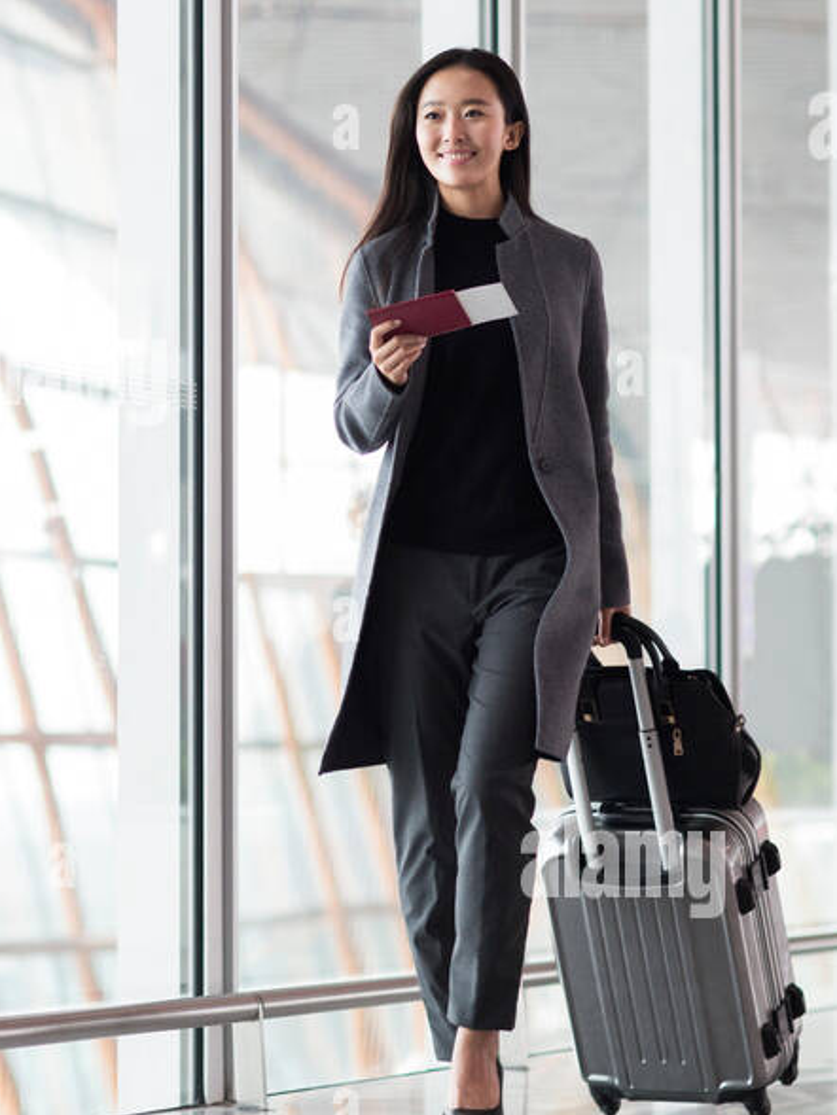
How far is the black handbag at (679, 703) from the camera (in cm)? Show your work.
Endpoints: (629, 616), (629, 814)
Actual size ≈ 30.0 cm
Size in pixels = 814 - 616 = 198 px
Focal length ≈ 2420 px
Depth = focal length * actual size / size in pixels = 2420 * 30.0 / 198 = 366.7 cm
